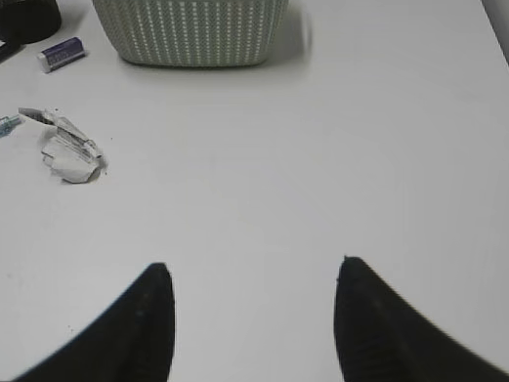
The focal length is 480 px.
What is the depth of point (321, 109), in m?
0.50
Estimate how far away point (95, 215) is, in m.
0.41
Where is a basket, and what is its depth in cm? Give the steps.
Location: (189, 24)
Opposite edges: (103, 24), (279, 24)
Span in the image = 279 - 103 = 176 px
Physical span ≈ 18.1 cm
Distance from the camera = focal length · physical span / span in the image = 480 · 18.1 / 176 = 49.4 cm
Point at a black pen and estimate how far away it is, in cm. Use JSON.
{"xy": [7, 50], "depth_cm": 53.2}
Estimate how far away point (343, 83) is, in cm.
52.7
